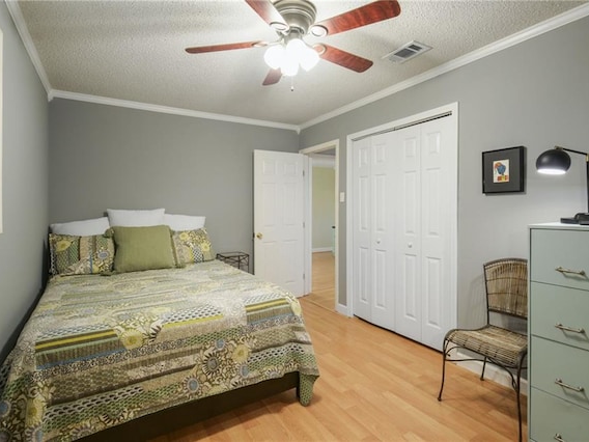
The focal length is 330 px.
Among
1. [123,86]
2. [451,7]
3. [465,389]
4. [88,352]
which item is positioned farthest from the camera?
[123,86]

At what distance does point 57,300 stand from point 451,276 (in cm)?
287

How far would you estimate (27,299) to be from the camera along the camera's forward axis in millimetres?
2441

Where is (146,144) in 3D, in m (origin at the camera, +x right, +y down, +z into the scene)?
(-1.71, -0.88, 3.90)

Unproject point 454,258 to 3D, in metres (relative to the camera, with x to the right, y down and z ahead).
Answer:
(1.33, 0.31, 2.69)

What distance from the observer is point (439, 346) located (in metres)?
2.86

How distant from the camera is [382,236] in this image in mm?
3421

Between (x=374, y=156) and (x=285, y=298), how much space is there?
1.97 metres

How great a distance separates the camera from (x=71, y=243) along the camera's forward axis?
3052 millimetres

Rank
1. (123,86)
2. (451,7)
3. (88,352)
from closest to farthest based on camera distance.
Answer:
(88,352)
(451,7)
(123,86)

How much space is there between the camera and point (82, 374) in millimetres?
1582

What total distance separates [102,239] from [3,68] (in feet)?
5.49

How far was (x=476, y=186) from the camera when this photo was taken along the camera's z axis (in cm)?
253

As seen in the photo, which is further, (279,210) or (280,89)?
(279,210)

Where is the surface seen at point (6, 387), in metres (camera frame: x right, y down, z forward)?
(-1.21, 0.70, 1.43)

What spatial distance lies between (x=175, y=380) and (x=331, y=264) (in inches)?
224

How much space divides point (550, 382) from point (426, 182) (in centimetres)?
174

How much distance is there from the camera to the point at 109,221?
11.6 ft

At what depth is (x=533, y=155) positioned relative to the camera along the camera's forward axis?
2.18 meters

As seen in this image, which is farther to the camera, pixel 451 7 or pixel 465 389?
pixel 465 389

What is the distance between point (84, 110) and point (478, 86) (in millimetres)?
3802

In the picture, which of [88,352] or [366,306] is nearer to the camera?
[88,352]

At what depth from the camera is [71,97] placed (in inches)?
138
